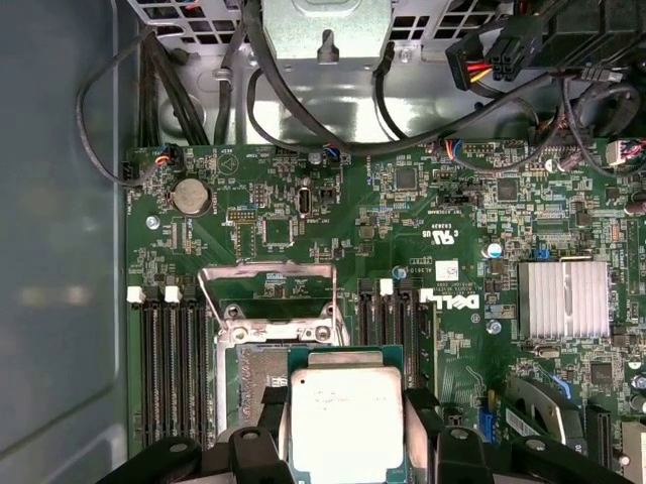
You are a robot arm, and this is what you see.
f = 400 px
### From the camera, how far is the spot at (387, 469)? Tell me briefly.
The depth is 5.5 inches.

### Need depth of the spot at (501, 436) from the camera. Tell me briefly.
It's 8.0 inches away.

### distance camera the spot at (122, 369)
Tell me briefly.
It's roughly 8.9 inches from the lens.

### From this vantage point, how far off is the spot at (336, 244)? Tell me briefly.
9.0 inches.

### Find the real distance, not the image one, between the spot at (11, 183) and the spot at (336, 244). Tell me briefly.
The distance is about 5.9 inches.

